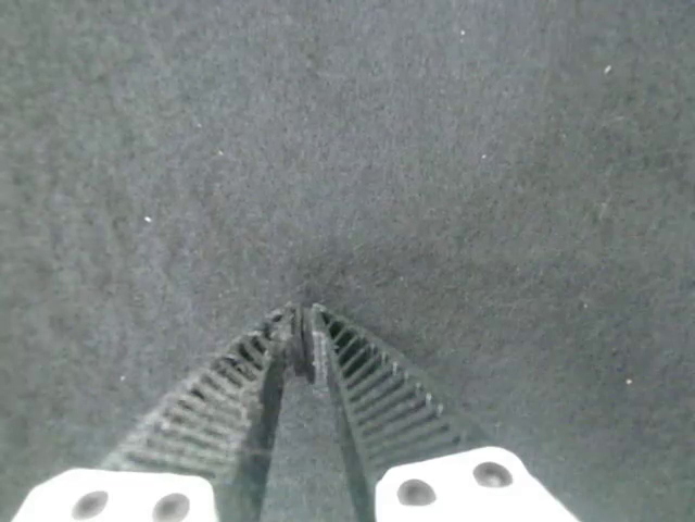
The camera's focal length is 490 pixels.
Quick one: depth of the spot at pixel (186, 200)?
Answer:
12.5 centimetres
What's the distance to the spot at pixel (469, 106) from the camera position?
Answer:
12.2 centimetres
What is the distance between the camera and the spot at pixel (494, 322)?
Answer:
13.2 centimetres
